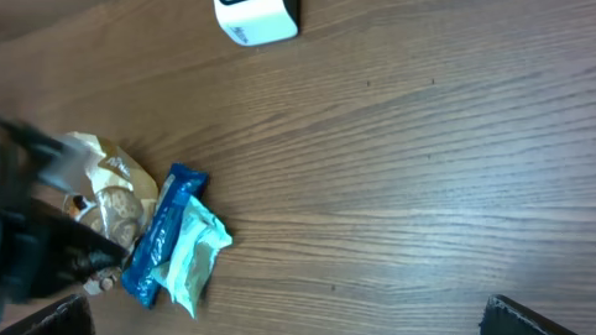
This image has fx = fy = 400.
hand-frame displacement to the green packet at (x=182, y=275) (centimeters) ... left 11.7, down 22.6, forward 29.0
